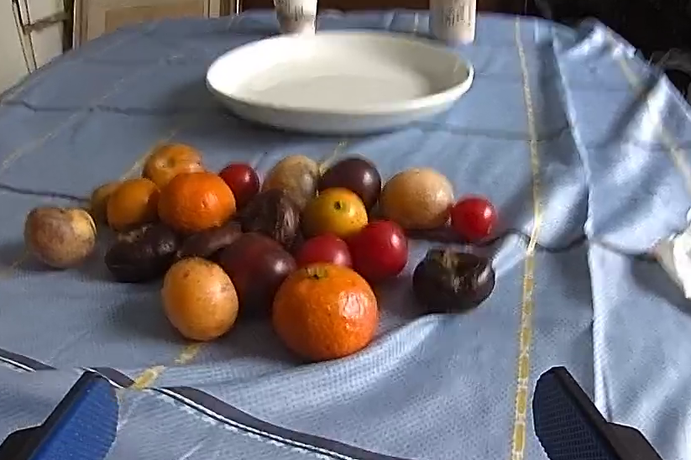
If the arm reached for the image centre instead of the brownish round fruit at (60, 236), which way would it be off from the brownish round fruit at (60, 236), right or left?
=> right
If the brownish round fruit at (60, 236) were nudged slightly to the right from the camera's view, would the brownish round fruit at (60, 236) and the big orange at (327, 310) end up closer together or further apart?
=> closer together
